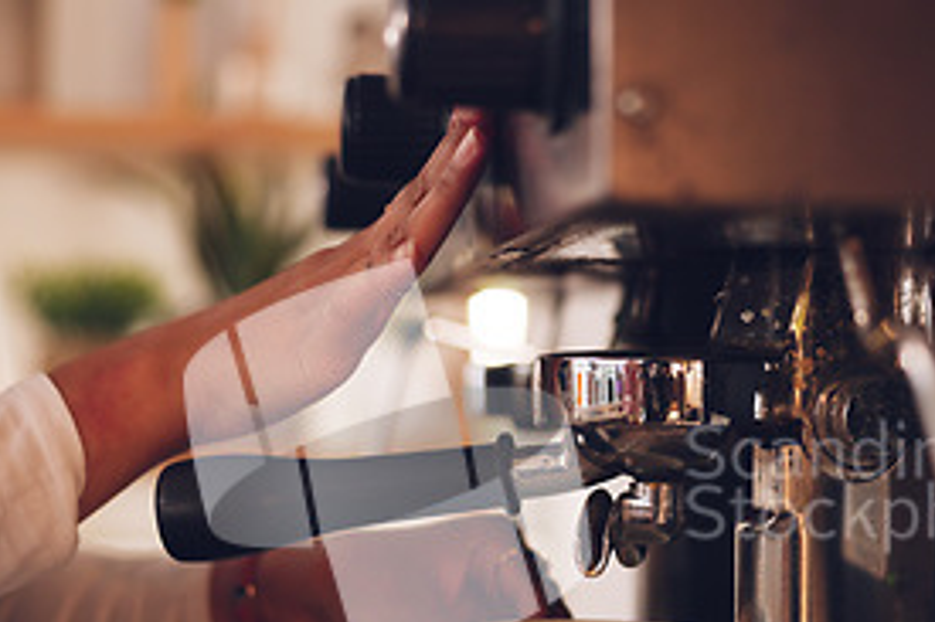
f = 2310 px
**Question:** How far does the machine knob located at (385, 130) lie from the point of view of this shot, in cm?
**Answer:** 94.1 centimetres

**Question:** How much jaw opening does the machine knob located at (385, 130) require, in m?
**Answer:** 0.048 metres

